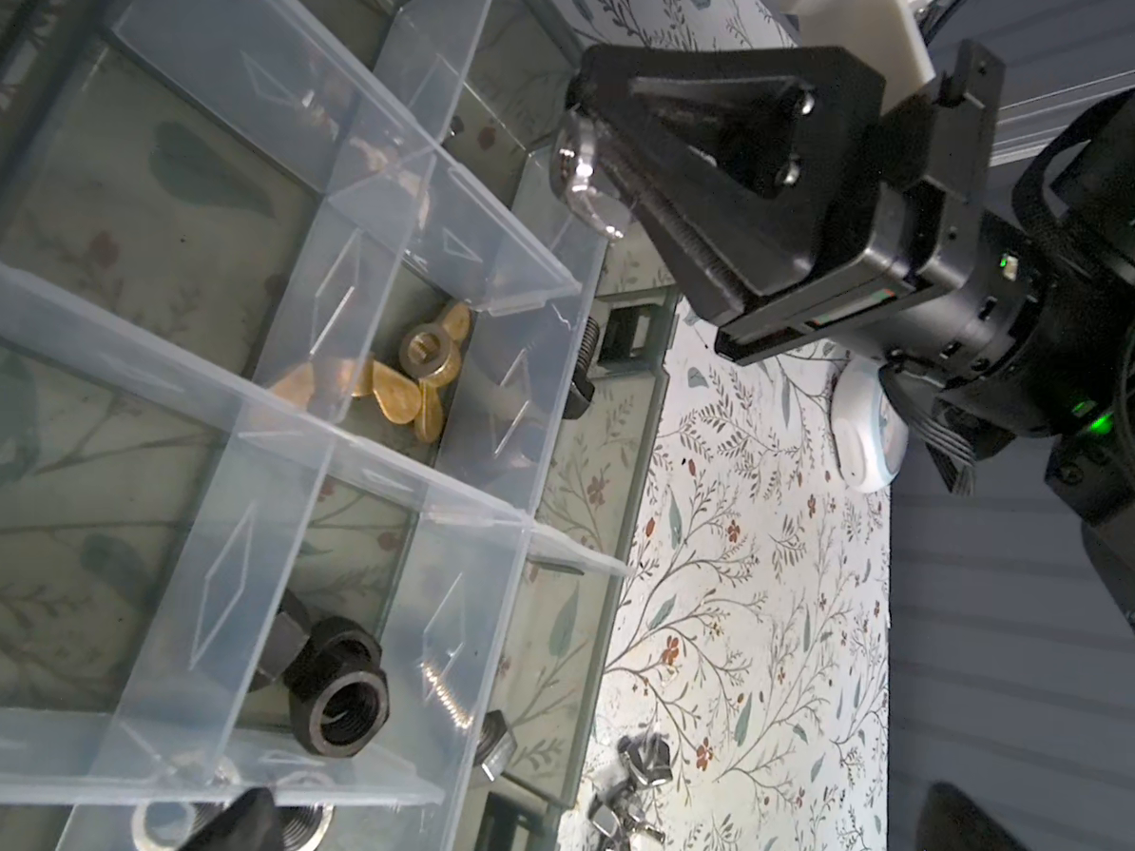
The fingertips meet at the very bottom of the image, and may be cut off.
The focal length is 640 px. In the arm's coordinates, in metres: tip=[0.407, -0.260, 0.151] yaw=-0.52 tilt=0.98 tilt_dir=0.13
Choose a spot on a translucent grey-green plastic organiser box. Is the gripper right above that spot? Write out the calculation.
Translucent grey-green plastic organiser box: at (207, 18)
Going straight down, the gripper lands at: (260, 687)
Gap right in the picture ≈ -0.023 m
Gap up in the picture ≈ 0.146 m
Picture right, in the arm's axes = (cos(yaw), sin(yaw)) = (cos(-0.52), sin(-0.52)) = (0.868, -0.497)
Picture up, in the arm's axes = (-sin(yaw), cos(yaw)) = (0.497, 0.868)
Move = gap right * picture right + gap up * picture up = -0.023 * (0.868, -0.497) + 0.146 * (0.497, 0.868) = (0.053, 0.138) m
New position = tip + move = (0.407, -0.260) + (0.053, 0.138) = (0.460, -0.122) m
Distance to move = sqrt(0.053^2 + 0.138^2) = 0.148 m
Lined up (within 0.02 m)? 0.148 >= 0.02, so no
